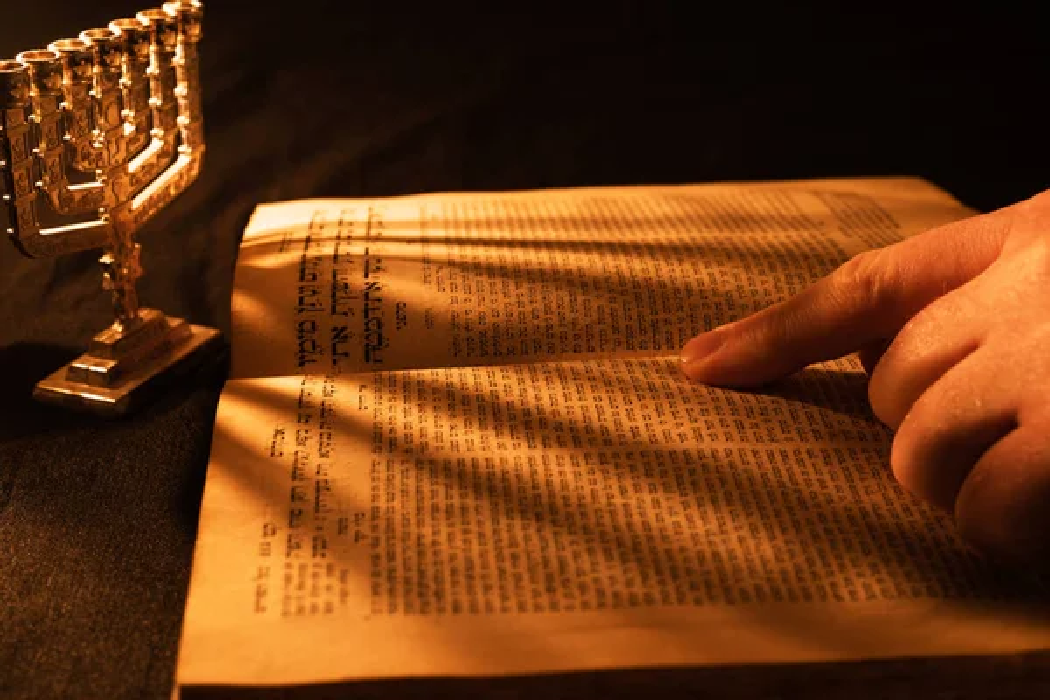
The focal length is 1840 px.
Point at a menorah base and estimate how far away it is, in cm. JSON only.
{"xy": [128, 364], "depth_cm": 53.5}
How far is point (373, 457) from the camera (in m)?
0.464
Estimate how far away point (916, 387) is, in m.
0.460
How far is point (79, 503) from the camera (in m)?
0.479
